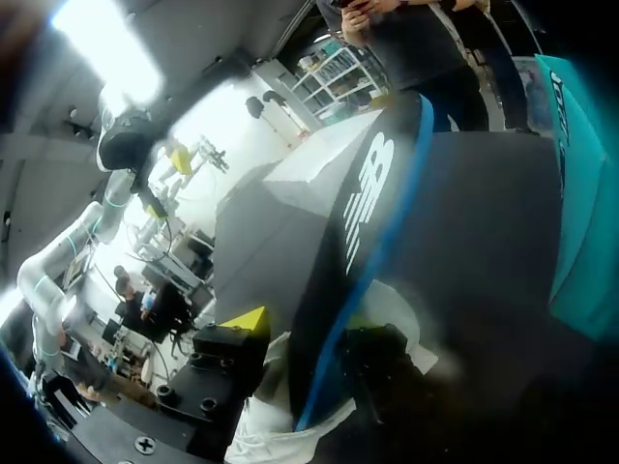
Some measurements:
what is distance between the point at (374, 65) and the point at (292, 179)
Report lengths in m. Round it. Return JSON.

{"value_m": 3.3}

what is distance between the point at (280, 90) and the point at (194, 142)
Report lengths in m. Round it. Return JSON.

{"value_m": 3.9}

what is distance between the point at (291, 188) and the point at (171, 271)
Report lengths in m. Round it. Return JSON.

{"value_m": 2.0}

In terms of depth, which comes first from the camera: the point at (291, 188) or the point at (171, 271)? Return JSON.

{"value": "point at (291, 188)"}

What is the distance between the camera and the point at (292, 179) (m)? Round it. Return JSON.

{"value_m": 0.4}

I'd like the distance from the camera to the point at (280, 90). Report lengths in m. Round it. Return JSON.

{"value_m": 4.0}

